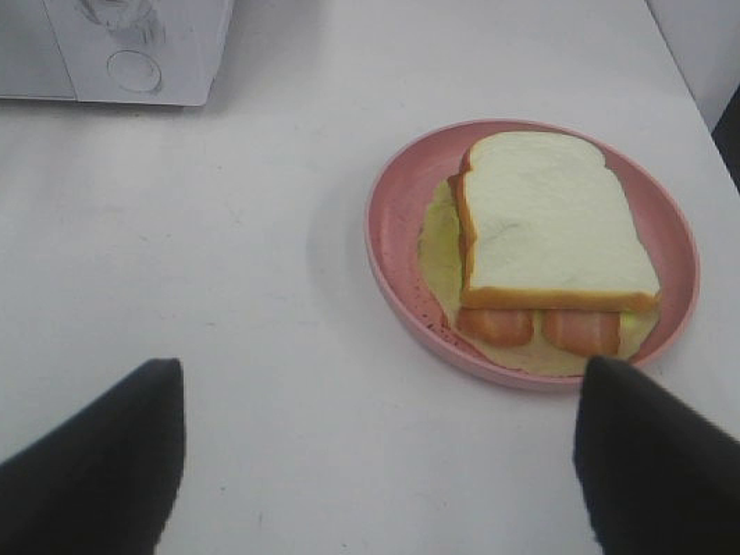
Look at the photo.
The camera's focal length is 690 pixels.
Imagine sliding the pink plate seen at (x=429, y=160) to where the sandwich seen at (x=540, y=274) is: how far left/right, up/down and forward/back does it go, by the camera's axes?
2.1 in right, then 2.9 in down, then 4.0 in back

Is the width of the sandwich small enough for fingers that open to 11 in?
Yes

